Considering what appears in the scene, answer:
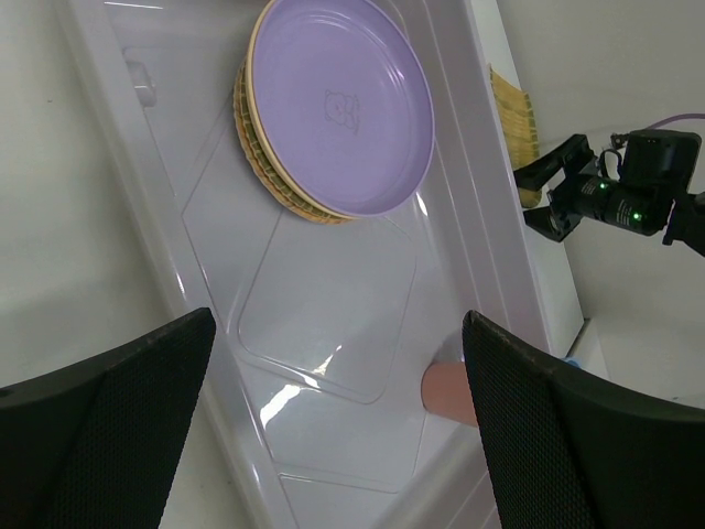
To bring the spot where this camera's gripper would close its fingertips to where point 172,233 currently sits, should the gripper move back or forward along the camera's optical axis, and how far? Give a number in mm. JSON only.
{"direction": "forward", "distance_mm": 62}

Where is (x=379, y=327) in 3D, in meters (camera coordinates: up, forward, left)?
(-0.063, 0.462, -0.029)

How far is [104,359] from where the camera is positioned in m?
0.10

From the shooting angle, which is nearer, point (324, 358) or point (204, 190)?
point (204, 190)

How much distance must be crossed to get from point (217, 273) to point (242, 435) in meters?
0.15

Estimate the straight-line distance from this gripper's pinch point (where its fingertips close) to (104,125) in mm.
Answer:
153

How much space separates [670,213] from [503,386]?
524mm

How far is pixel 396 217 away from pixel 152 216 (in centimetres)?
32.8

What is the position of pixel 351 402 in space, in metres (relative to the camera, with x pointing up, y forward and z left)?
(-0.132, 0.425, 0.001)

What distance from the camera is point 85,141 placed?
11.21 inches

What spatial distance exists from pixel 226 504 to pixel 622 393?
329 mm

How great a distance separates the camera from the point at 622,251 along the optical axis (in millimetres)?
823

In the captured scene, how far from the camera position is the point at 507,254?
50.0 centimetres

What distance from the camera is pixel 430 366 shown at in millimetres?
514

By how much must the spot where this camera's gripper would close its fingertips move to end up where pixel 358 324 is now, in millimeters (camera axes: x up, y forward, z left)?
(-40, 291, -12)

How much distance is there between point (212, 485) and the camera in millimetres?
323

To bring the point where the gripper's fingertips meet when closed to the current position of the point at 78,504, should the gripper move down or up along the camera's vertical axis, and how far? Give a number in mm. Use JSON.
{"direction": "down", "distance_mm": 26}

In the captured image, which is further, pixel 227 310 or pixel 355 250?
pixel 355 250

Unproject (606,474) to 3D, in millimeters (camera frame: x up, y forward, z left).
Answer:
(-30, 63, -38)

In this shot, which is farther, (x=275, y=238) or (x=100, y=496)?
(x=275, y=238)

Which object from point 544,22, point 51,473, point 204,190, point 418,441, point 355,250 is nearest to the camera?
point 51,473

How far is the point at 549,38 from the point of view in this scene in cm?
74.5

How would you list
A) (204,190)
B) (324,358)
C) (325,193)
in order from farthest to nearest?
(324,358) → (325,193) → (204,190)

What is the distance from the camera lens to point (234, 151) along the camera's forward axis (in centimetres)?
36.1

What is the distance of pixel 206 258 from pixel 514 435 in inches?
11.23

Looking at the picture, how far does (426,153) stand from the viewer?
0.43 metres

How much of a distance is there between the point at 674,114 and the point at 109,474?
0.87 m
